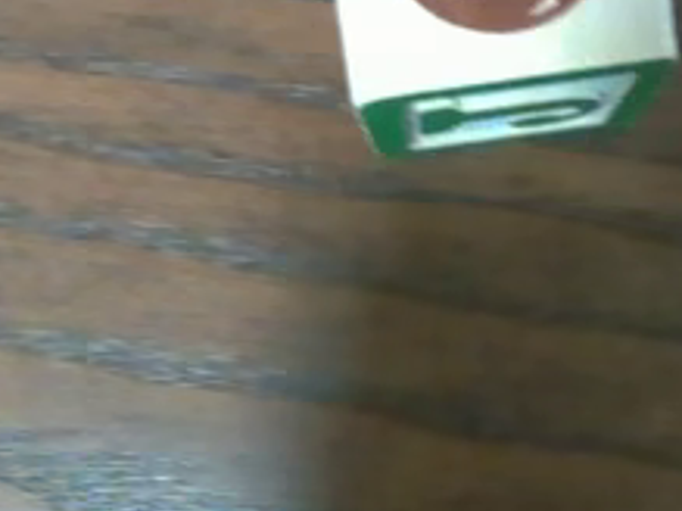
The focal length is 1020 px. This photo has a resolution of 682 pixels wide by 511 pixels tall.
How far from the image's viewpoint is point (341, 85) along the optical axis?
123mm

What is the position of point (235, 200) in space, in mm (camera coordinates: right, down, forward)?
(-12, -6, 124)

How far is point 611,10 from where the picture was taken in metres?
0.090

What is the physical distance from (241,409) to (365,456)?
0.016 metres

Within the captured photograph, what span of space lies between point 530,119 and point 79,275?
5.6cm

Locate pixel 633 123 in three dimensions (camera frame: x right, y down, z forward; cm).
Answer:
(3.5, -1.6, 11.9)

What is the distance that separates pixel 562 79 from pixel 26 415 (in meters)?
0.074

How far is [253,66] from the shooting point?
0.409 feet

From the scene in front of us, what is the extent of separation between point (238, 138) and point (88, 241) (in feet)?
0.070

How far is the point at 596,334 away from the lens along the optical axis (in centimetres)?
11.7

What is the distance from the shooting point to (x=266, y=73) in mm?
125

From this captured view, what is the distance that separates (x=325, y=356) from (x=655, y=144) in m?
0.047

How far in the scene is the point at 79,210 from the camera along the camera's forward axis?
126 mm

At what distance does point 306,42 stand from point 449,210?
26 mm

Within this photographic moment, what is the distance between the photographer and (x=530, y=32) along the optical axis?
91mm

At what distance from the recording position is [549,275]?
0.388ft

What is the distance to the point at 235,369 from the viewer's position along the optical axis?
12.2 cm

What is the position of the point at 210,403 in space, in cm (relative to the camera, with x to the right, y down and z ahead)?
(-1.5, 1.8, 12.2)
